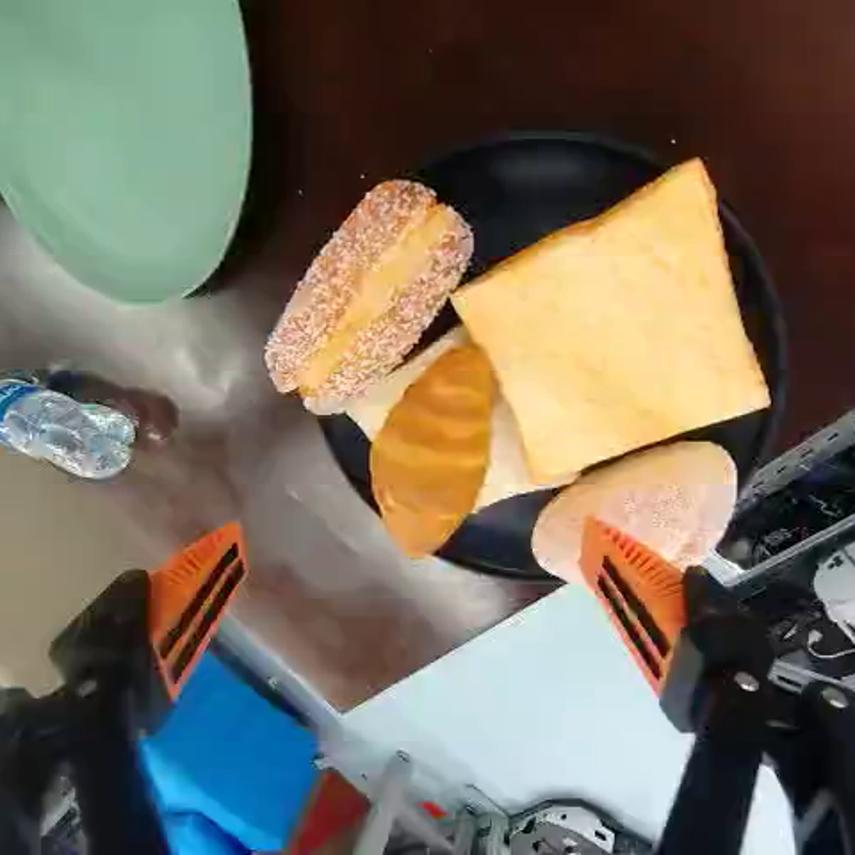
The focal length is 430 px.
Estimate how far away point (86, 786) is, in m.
0.084
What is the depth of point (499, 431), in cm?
23.9
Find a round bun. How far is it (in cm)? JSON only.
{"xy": [667, 494], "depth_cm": 19.2}
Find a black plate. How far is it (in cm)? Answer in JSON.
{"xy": [521, 186], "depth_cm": 19.8}
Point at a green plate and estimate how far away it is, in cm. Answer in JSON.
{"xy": [113, 105], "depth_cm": 25.9}
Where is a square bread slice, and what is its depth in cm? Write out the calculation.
Location: (611, 333)
Edge pixels: (575, 226), (669, 435)
Span in the image = sqrt((669 - 575)^2 + (435 - 226)^2) = 229 px
Physical span: about 10.4 cm
Distance = focal length * physical span / span in the image = 430 * 10.4 / 229 = 19.5 cm
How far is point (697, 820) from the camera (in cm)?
7.7
